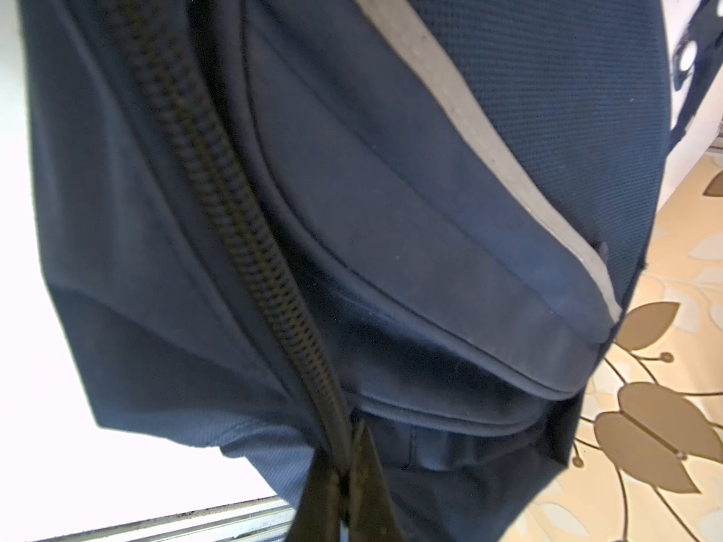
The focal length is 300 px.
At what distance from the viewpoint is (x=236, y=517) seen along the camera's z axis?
10.97 inches

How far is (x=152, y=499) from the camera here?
21.3 cm

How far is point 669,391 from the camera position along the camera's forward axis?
1.759ft

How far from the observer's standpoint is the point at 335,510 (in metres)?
0.06

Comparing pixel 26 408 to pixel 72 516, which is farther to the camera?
pixel 72 516

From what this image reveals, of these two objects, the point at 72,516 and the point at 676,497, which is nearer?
the point at 72,516

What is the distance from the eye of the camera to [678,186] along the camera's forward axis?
605mm

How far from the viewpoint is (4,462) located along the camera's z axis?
5.80 inches

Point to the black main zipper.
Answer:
(232, 206)

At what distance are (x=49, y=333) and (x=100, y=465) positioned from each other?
0.10m

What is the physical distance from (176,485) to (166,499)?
0.01m

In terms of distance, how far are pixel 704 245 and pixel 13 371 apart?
879mm

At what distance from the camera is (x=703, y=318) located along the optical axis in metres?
0.54

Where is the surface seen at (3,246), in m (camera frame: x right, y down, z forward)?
(-0.143, -0.009, 0.112)

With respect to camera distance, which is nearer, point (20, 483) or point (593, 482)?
point (20, 483)

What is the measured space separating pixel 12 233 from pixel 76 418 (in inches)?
4.04

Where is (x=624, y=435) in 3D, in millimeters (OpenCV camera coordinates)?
(459, 270, 553)

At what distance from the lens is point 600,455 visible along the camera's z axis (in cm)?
56.3
